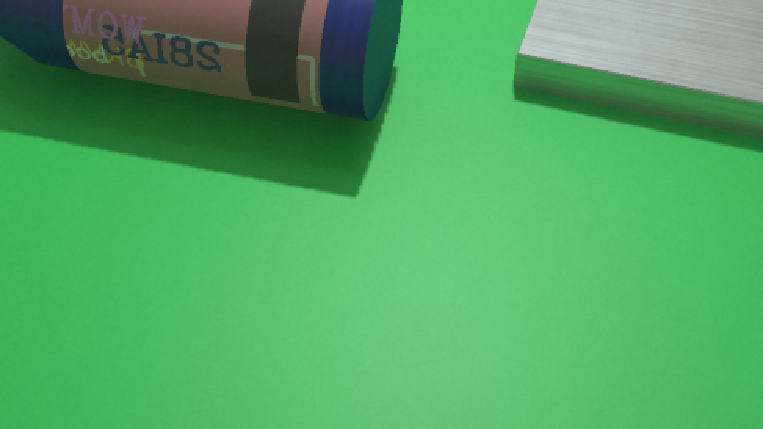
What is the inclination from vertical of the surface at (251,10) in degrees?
~47°
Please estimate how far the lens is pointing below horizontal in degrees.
~50°
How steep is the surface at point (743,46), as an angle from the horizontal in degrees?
~0°
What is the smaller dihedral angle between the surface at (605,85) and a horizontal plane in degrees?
~90°
